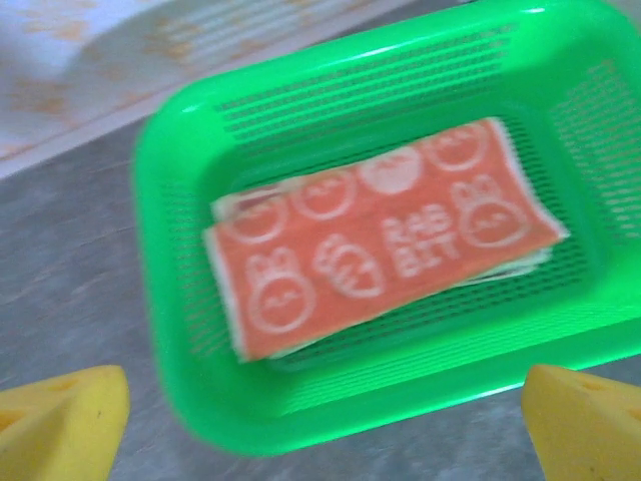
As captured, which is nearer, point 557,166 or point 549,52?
point 549,52

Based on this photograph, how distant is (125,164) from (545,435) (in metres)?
0.42

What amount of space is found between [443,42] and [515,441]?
312 millimetres

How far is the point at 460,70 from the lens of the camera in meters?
0.33

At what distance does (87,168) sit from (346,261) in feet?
0.96

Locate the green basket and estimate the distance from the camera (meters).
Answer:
[170, 301], 0.256 meters

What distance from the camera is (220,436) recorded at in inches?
9.00

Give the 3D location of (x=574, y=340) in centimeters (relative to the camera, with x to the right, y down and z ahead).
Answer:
(14.8, 6.1, 23.0)

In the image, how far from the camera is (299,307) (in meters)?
0.30

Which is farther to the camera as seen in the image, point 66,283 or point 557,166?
point 66,283

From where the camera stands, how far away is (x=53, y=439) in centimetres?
7.0

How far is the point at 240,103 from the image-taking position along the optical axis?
30.8cm

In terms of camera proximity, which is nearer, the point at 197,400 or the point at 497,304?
the point at 197,400

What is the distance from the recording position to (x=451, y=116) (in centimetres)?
36.8

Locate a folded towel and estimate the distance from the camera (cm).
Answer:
[386,246], 30.6 cm

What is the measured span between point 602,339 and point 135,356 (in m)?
0.35

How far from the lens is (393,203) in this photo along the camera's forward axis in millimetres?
315

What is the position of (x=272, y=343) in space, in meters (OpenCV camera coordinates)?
(-0.038, 0.079, 0.291)

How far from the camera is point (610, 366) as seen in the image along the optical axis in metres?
0.30
